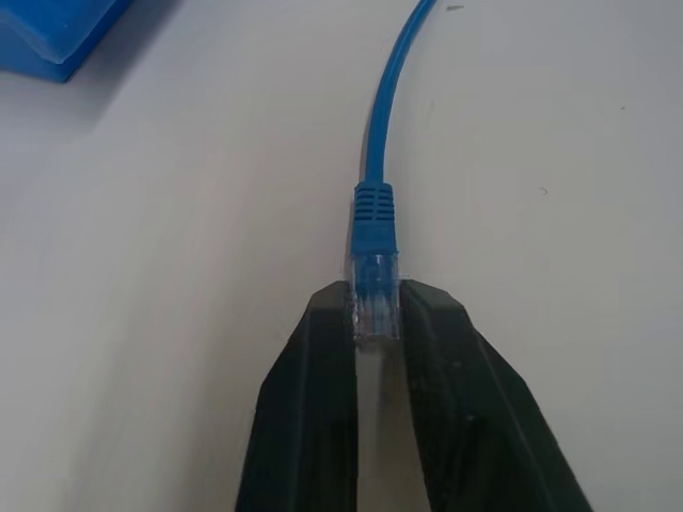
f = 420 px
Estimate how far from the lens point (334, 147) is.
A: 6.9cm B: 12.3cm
B

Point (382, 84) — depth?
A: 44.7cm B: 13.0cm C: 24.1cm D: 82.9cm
B

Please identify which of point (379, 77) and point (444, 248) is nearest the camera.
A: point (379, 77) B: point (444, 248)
B

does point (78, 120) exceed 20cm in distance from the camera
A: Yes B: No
B

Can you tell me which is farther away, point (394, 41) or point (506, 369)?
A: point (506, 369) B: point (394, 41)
B

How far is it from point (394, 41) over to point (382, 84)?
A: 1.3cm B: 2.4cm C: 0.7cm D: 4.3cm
B

